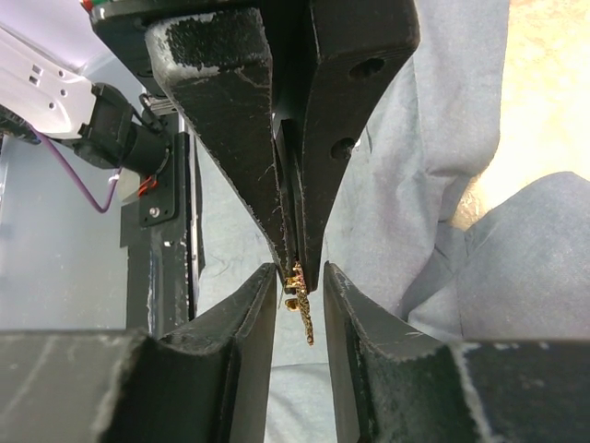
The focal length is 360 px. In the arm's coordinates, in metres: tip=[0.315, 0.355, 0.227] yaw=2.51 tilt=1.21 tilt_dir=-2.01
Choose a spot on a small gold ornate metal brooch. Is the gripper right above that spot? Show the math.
Small gold ornate metal brooch: at (303, 312)
Where the gripper would land: (298, 270)
Error right in the image ≈ -0.002 m
Error up in the image ≈ -0.016 m
Image right, in the arm's axes = (cos(yaw), sin(yaw)) = (cos(2.51), sin(2.51)) = (-0.807, 0.590)
Image up, in the arm's axes = (-sin(yaw), cos(yaw)) = (-0.590, -0.807)
Move = error right × image right + error up × image up = -0.002 × (-0.807, 0.590) + (-0.016) × (-0.590, -0.807) = (0.011, 0.012) m
New position = tip + move = (0.315, 0.355) + (0.011, 0.012) = (0.326, 0.367) m
Distance to move = √(0.011² + 0.012²) = 0.016 m
Lined up (within 0.02 m)? 0.016 < 0.02, so yes
